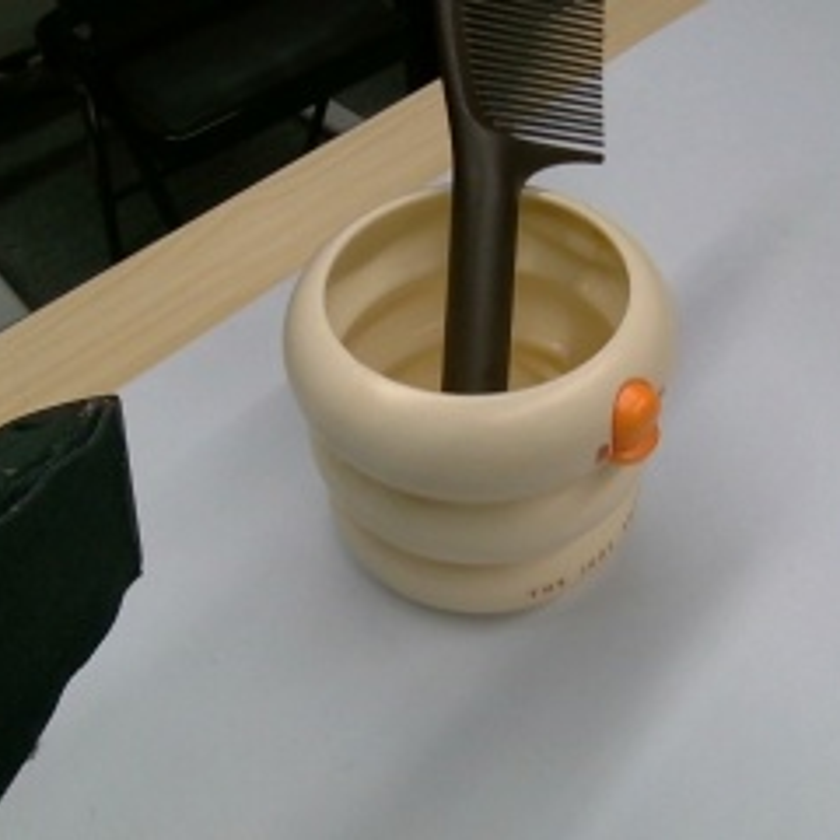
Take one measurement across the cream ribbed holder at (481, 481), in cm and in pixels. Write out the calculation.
Physical size ~ 8.6 cm
Edges: (299, 400), (659, 400)
Apparent size = 659 - 299 = 360 px
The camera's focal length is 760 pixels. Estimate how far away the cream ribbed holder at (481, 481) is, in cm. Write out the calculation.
Depth = focal length * physical size / apparent size = 760 * 8.6 / 360 = 18.2 cm
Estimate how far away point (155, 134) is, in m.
0.88
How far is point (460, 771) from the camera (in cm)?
21.2
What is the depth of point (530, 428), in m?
0.17
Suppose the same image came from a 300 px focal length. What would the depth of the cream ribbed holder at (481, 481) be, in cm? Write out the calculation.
Depth = focal length * physical size / apparent size = 300 * 8.6 / 360 = 7.2 cm
